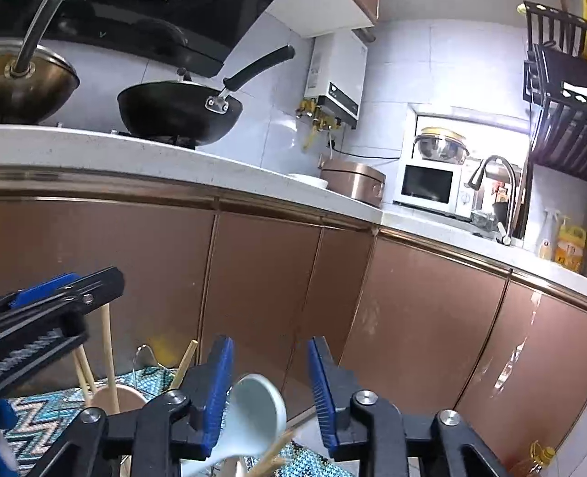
What distance separates the spot at <139, 208> from the camera? Reply in plain English. Answer: The spot at <139, 208> appears at a camera distance of 33.1 centimetres.
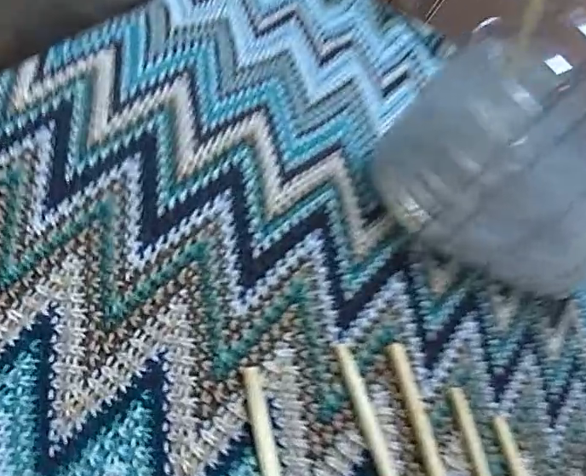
What distance separates the spot at <197, 280> from the camera? Reply in plain English. Answer: The spot at <197, 280> appears at a camera distance of 18.6 centimetres.
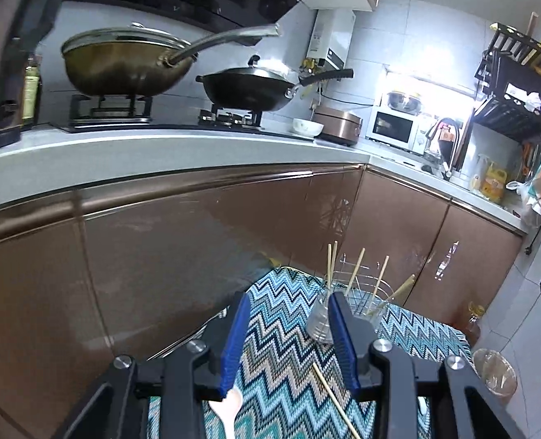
What distance separates the spot at <360, 372> from the camera? Reply in plain English. Answer: The spot at <360, 372> appears at a camera distance of 6.6 centimetres.
